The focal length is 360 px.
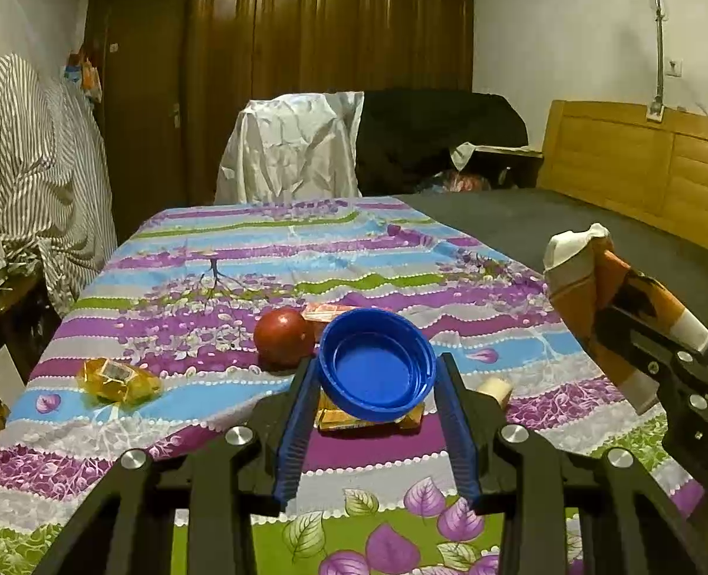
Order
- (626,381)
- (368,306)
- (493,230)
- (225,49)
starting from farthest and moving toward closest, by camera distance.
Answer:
(225,49) > (493,230) > (368,306) > (626,381)

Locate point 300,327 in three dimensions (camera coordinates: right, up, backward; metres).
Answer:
(-0.065, -0.049, -0.441)

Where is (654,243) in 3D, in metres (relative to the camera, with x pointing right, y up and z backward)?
(1.049, 0.154, -0.941)

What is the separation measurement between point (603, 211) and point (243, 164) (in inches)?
65.89

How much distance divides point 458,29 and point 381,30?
62.5 cm

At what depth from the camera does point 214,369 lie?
0.426m

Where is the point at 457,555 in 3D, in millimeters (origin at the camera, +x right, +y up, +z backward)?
(73, -202, -209)

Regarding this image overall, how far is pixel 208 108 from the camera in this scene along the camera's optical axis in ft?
5.971

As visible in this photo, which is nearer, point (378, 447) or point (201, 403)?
point (378, 447)

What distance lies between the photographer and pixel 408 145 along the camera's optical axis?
1.815 m

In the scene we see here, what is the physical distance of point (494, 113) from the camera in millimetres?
1865

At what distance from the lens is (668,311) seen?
106mm

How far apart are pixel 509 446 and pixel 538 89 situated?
2.259m

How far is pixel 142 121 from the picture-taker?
6.868ft

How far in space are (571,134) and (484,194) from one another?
0.626 meters

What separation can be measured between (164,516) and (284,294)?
0.581 m

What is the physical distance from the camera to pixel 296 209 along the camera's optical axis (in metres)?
1.203

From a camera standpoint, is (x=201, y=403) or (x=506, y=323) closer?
(x=201, y=403)

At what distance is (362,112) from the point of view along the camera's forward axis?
6.271ft

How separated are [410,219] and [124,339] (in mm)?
903

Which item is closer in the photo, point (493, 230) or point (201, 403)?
point (201, 403)

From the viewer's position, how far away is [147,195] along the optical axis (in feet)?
7.521

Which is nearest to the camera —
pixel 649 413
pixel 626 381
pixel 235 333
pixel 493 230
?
pixel 626 381
